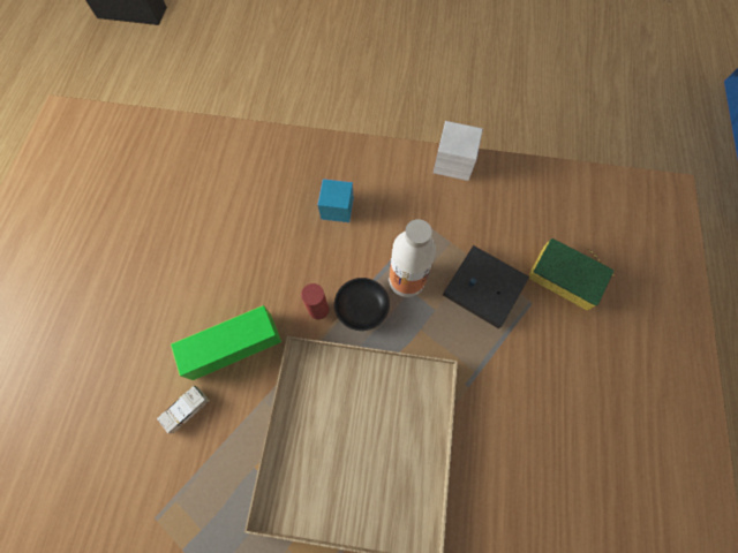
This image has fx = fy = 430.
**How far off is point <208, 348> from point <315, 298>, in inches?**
6

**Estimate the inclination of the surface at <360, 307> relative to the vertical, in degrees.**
90

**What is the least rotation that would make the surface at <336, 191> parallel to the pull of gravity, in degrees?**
90

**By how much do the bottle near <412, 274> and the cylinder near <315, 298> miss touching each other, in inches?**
4

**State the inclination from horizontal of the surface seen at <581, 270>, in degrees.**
0

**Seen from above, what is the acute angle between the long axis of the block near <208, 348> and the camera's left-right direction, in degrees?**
24

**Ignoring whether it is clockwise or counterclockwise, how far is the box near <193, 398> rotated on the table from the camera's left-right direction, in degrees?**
44

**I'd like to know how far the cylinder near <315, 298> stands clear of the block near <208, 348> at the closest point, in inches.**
2

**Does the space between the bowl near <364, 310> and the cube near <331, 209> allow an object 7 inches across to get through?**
No.

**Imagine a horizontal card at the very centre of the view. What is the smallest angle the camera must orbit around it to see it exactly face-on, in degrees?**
21

